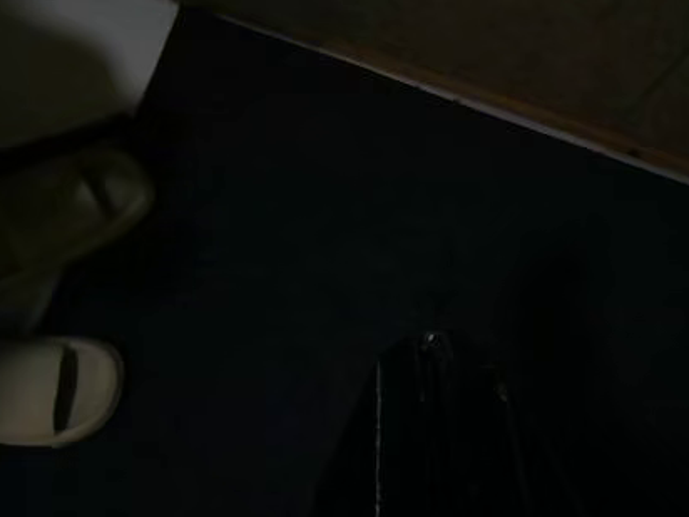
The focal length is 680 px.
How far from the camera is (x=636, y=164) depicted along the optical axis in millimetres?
689

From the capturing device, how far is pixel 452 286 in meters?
0.686

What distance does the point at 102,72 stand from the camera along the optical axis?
75.5 cm

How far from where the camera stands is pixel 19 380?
634mm

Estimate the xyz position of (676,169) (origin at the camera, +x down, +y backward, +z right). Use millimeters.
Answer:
(-89, -663, 333)

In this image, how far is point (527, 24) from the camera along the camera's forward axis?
20.36 inches

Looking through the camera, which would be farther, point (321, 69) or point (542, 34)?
point (321, 69)

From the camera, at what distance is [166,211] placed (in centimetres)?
71.6

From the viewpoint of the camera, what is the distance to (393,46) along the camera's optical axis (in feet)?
2.139

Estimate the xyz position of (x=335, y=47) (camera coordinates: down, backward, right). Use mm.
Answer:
(-218, -706, -9)

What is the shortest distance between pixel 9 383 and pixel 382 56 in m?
0.474

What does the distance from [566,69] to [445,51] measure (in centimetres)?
11.3

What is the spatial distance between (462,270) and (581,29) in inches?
10.67

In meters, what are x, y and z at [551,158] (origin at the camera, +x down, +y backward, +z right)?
(-0.106, -0.702, 0.217)

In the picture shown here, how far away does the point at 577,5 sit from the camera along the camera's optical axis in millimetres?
468

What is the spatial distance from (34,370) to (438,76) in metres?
0.477

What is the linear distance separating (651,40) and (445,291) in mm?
307

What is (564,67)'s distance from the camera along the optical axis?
1.831 feet

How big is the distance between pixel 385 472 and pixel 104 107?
29.40 inches

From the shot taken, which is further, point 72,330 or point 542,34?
point 72,330
